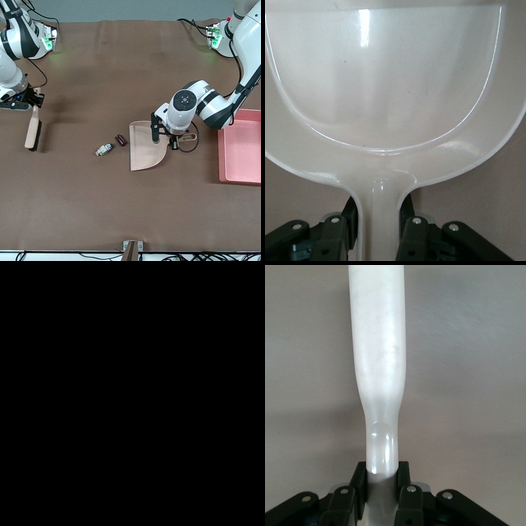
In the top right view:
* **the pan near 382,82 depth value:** 185 mm
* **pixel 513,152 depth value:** 199 mm
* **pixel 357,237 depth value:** 132 mm
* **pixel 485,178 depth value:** 203 mm
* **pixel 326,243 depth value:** 90 mm
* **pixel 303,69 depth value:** 182 mm
